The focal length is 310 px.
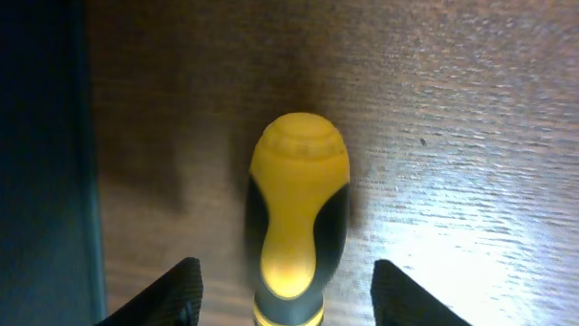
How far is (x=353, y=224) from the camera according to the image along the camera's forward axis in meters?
0.109

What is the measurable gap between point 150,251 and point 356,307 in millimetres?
84

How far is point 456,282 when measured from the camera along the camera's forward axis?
0.373 ft

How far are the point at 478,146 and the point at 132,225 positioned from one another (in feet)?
0.407

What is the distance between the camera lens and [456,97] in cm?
9.1

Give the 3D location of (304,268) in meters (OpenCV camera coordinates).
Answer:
(0.004, 0.028, 0.081)

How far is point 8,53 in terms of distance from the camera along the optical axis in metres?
0.074

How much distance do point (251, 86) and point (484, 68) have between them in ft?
0.220

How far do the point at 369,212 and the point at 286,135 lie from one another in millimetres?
48

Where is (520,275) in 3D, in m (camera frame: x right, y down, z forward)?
(0.082, 0.040, 0.110)

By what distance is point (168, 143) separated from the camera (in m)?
0.104

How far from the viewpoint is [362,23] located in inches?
3.38

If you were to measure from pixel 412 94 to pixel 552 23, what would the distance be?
3.8cm

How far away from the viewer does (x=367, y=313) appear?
0.123 meters

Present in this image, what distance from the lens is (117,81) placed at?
3.86 inches

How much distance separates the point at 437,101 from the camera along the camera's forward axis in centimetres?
9.2

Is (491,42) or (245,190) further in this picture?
(245,190)

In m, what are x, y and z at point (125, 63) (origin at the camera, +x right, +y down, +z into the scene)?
(-0.051, -0.031, 0.096)

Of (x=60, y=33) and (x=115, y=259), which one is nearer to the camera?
(x=60, y=33)

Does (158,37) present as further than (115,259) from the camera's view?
No

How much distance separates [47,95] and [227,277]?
87mm
